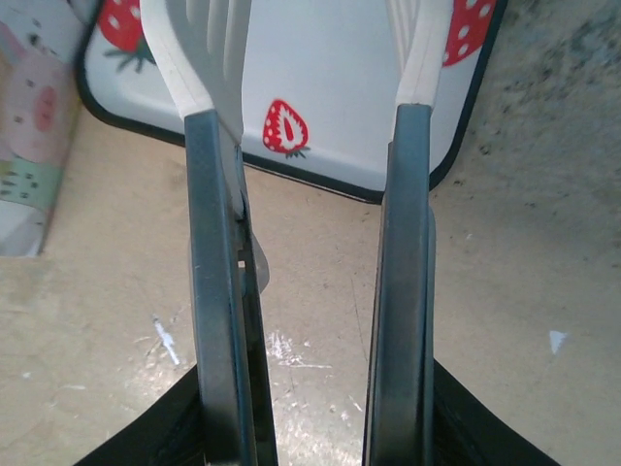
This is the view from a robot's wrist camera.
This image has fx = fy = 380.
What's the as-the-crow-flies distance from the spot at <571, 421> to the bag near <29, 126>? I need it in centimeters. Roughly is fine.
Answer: about 38 centimeters
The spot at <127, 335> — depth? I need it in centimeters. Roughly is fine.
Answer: about 26 centimeters
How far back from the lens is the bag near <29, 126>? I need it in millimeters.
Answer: about 250 millimeters
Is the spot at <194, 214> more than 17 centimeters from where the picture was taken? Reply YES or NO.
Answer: NO
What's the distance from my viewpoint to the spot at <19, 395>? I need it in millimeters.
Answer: about 269 millimeters
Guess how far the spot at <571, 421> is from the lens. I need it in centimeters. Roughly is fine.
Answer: about 21 centimeters
